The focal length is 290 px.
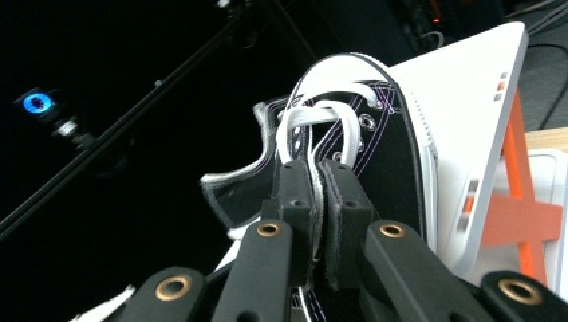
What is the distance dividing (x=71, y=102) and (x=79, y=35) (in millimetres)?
220

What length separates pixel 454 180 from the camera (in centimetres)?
18.1

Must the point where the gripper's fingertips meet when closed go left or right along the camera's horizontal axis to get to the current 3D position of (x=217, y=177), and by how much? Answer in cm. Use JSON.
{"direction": "left", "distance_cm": 6.0}

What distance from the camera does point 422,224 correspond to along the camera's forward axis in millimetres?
116

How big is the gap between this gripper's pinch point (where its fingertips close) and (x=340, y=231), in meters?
0.037

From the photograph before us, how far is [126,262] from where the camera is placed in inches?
40.82

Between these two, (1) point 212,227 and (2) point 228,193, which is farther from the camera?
(1) point 212,227

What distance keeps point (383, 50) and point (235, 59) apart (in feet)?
2.719

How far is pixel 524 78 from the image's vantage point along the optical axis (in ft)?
4.633

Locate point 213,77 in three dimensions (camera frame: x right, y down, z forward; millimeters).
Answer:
(-297, -355, 1237)

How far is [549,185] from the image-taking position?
300 mm

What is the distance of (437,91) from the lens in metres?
0.260

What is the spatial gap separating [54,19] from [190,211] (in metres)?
0.774

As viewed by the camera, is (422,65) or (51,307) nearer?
(422,65)

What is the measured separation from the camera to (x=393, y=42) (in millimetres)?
1543

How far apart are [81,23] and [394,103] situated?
1141 mm

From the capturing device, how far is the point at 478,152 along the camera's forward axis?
18.4 centimetres

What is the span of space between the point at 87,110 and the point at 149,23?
1.274ft

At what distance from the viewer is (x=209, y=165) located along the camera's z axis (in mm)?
1224

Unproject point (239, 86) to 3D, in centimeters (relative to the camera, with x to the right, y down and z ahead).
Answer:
(-20.0, -33.5, 131.4)

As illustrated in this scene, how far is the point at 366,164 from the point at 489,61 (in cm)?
18.9

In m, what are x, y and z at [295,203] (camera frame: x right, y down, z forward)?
(0.003, 0.012, 0.080)

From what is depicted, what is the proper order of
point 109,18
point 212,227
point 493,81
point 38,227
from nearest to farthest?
point 493,81 < point 38,227 < point 109,18 < point 212,227

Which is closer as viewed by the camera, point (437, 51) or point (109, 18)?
point (437, 51)

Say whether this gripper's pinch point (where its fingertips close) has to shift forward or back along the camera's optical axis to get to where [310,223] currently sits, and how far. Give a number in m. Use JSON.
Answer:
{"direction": "back", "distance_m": 0.034}

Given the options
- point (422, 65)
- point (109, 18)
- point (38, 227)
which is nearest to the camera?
point (422, 65)

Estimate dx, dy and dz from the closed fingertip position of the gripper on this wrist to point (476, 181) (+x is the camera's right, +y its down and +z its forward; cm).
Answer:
(10.5, 0.6, 5.8)
